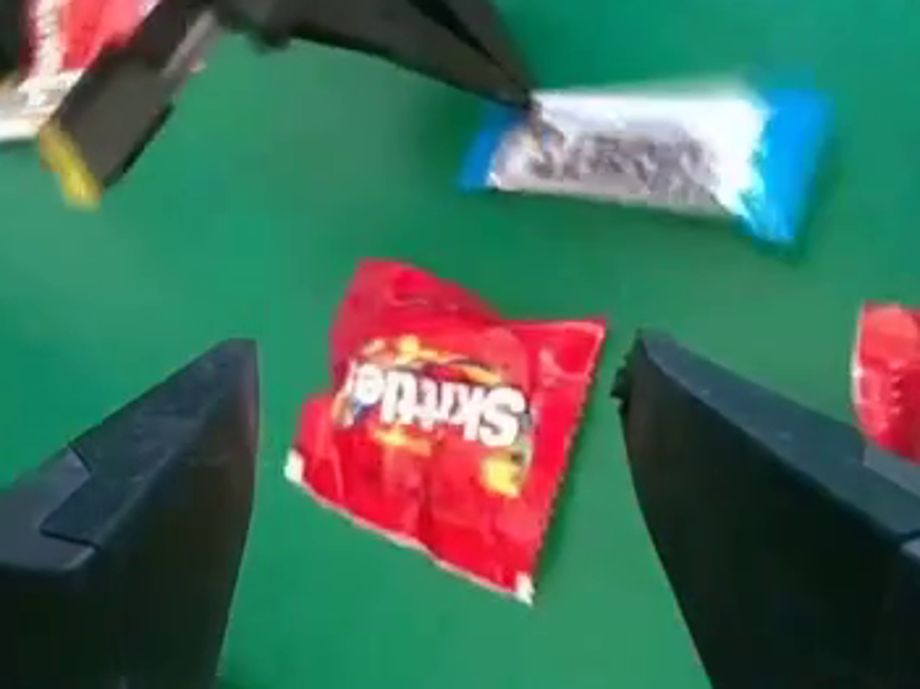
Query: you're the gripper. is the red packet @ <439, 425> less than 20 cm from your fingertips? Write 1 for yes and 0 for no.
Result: 1
